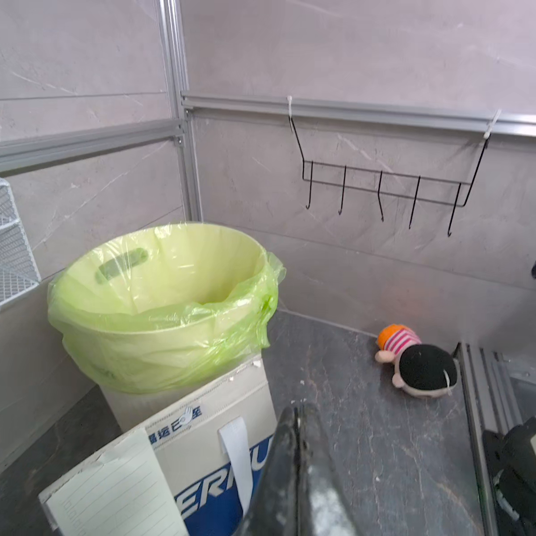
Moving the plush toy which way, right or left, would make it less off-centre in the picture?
left
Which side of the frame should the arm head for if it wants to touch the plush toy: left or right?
right
